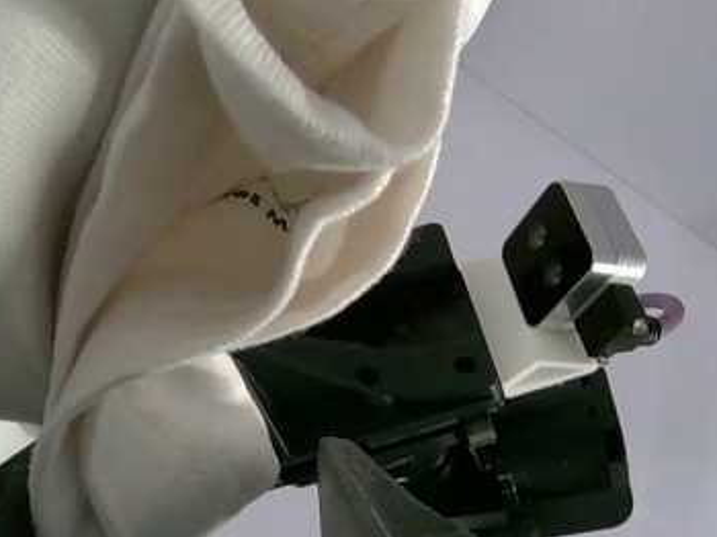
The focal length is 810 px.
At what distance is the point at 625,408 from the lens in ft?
2.776

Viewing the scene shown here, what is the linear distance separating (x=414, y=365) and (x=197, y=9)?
21.2cm

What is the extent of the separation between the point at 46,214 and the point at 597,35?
2.204 ft

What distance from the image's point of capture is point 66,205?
98mm

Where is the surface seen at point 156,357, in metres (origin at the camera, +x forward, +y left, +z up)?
(0.097, 0.025, -0.011)

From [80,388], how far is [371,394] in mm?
174

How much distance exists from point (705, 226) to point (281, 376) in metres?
0.678

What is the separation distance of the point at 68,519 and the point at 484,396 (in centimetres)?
18.1

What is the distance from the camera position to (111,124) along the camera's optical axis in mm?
96

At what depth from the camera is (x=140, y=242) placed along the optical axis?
0.103 meters

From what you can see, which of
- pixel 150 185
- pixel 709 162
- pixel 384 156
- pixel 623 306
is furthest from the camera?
pixel 709 162

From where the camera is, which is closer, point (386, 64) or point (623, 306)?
point (386, 64)

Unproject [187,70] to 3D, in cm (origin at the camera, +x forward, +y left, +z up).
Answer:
(9.4, 2.0, 2.3)

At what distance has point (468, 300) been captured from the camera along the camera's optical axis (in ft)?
1.005

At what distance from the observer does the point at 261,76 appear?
0.075 m

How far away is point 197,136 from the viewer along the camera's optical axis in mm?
100

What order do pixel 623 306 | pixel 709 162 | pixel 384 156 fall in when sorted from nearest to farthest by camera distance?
pixel 384 156 < pixel 623 306 < pixel 709 162

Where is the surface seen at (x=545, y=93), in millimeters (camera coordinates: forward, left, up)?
(818, -172, 162)

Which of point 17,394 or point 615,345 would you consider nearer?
point 17,394

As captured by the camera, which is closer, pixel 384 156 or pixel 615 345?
pixel 384 156

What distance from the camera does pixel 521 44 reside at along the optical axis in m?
0.774

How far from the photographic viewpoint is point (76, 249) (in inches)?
3.86
